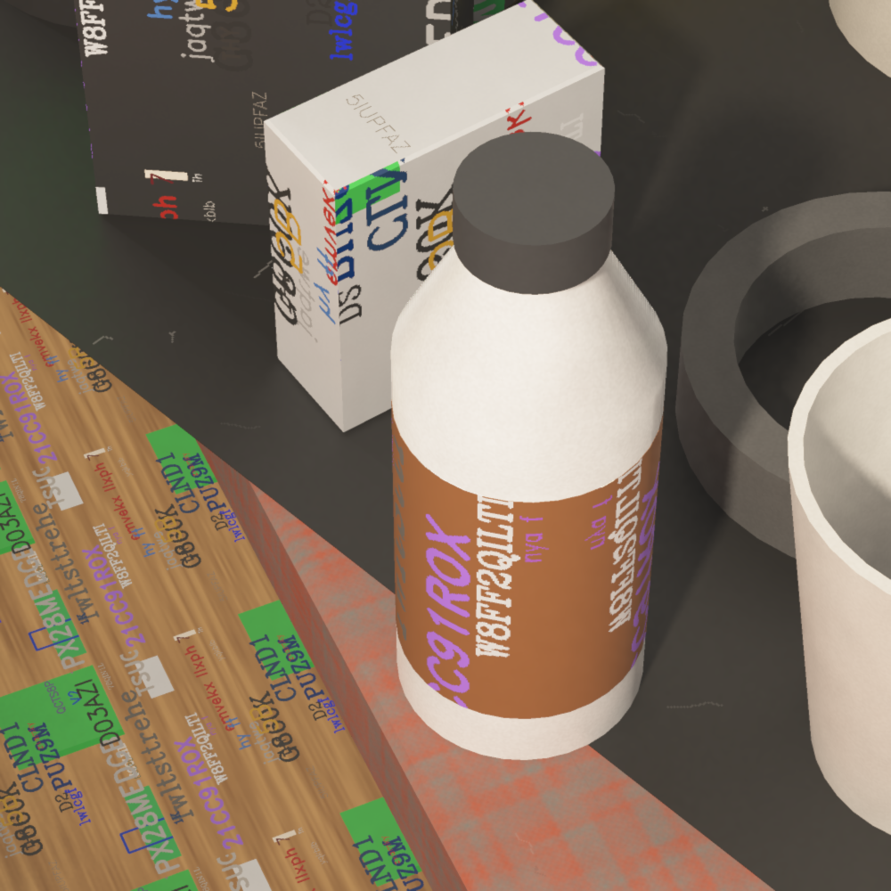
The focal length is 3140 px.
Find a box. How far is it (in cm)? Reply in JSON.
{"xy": [396, 187], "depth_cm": 68.4}
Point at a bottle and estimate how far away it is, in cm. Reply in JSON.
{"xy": [526, 460], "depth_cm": 59.7}
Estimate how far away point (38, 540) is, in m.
1.86
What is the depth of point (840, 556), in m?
0.59
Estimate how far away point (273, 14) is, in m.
0.72
